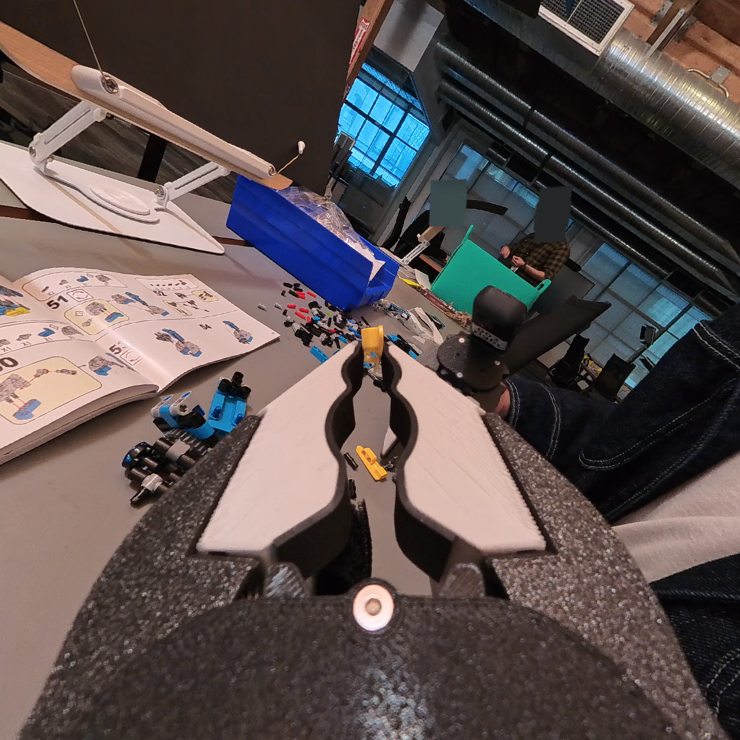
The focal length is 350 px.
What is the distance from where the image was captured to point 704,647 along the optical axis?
18.7 centimetres

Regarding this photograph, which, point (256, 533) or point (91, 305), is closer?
point (256, 533)

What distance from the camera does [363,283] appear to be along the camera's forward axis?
1.937ft

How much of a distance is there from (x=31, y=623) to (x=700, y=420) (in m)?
0.432

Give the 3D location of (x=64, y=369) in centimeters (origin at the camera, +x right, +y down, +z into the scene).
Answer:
(-16.8, 0.0, 19.9)

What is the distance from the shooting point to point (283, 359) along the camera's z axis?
0.383m

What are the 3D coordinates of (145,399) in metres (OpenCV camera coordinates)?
(-0.150, 0.020, 0.240)

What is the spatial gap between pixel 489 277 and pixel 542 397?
45.76 inches

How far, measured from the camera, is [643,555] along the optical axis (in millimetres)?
260

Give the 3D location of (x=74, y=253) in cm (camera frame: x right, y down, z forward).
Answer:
(-26.4, -10.4, 32.6)

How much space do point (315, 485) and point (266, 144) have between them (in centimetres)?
51.5

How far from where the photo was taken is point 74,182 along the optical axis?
16.67 inches

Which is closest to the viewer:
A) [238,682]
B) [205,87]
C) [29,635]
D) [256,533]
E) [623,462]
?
[238,682]

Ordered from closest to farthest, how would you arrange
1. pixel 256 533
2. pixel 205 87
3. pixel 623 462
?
pixel 256 533, pixel 623 462, pixel 205 87

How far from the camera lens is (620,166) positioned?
4136mm

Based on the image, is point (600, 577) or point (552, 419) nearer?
point (600, 577)

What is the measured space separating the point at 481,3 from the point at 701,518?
4.330m

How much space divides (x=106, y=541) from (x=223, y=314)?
26.3 cm

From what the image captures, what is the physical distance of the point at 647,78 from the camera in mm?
2692

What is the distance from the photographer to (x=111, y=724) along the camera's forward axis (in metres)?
0.041

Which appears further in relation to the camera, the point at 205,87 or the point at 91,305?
the point at 205,87

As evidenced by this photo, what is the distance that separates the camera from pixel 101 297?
0.906 feet

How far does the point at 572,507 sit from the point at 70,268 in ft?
1.185
